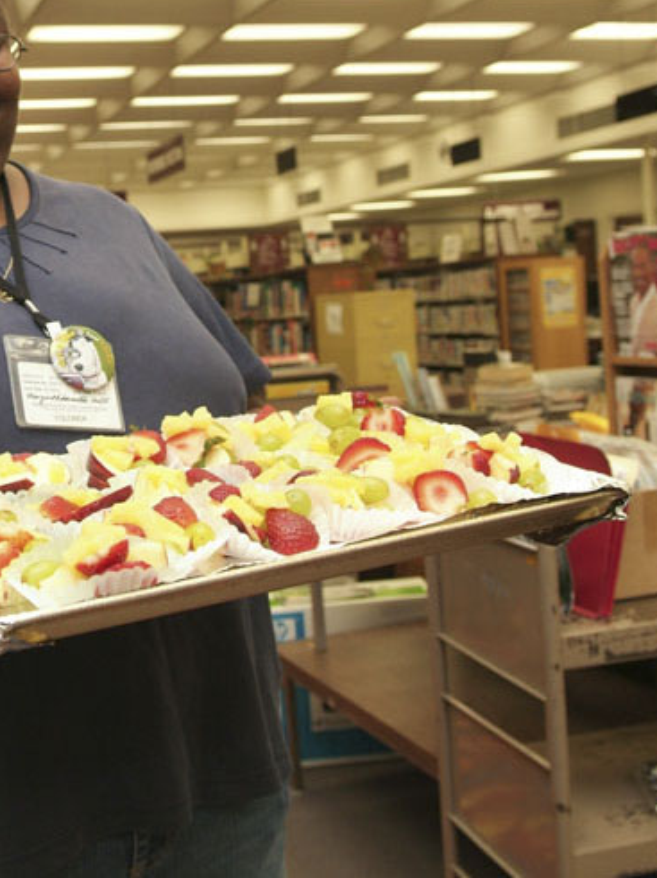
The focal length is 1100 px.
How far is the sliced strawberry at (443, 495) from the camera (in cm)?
113.0
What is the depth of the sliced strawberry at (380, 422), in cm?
139.7
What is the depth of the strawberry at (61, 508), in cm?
102.2
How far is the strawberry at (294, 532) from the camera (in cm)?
102.2
